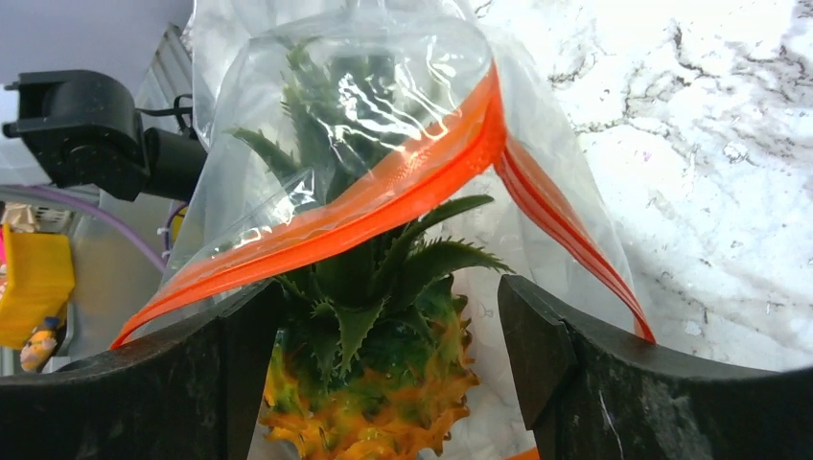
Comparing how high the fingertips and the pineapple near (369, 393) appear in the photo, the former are higher.
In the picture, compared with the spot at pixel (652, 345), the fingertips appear higher.
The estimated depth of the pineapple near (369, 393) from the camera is 13.4 cm.
